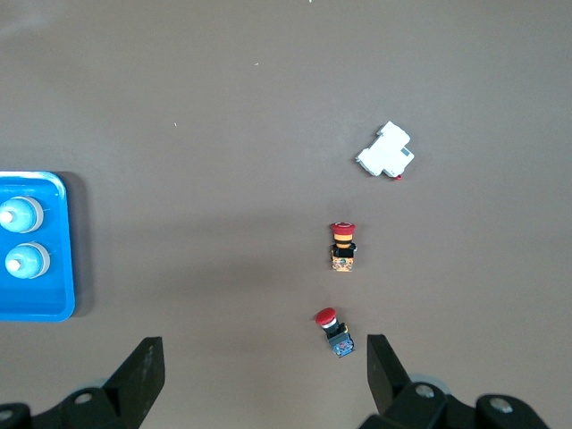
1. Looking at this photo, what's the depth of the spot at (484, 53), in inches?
21.1in
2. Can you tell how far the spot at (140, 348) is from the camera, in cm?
13.6cm
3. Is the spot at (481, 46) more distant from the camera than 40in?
No
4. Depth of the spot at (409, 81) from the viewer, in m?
0.549m
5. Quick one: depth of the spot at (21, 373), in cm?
65.6cm
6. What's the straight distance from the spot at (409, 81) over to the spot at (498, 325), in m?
0.439m
